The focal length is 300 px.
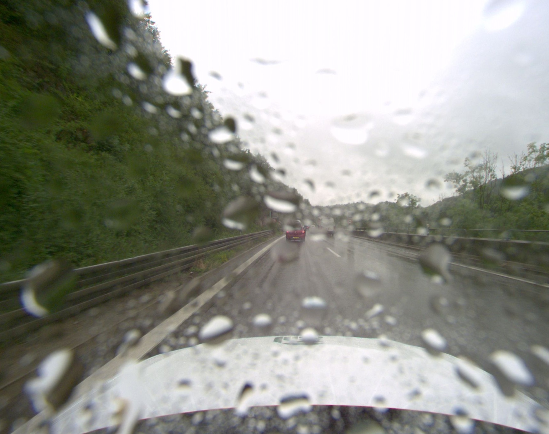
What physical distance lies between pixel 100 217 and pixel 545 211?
73.7ft

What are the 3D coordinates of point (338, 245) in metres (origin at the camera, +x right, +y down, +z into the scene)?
(10.29, 4.55, 47.41)

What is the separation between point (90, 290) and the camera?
4996mm

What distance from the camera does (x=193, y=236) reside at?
15900 millimetres

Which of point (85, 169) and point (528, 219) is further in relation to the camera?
point (528, 219)

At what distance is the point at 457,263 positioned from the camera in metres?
10.8

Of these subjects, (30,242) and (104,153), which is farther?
(104,153)

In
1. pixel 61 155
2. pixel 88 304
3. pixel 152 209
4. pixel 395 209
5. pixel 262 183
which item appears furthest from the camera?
pixel 262 183

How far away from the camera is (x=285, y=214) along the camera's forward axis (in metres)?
46.8

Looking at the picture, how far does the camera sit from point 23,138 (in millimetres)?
7675

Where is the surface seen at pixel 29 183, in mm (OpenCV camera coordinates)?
(-4955, -653, 6468)

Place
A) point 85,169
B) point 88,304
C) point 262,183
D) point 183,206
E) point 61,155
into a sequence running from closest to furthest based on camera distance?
1. point 88,304
2. point 61,155
3. point 85,169
4. point 183,206
5. point 262,183

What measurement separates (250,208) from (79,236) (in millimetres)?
31181

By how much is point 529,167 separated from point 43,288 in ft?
97.0

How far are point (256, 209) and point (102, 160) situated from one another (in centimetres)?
3265

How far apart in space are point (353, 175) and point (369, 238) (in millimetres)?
10140

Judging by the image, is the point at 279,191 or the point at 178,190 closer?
the point at 178,190

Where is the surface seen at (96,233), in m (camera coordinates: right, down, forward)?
(-4.09, 0.39, 7.22)

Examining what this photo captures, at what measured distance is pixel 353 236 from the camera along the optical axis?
47024mm

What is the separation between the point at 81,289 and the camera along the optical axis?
4.84 meters

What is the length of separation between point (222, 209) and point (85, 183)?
1356cm

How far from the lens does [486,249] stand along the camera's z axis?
37.3 feet

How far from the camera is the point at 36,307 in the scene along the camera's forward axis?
12.9 feet
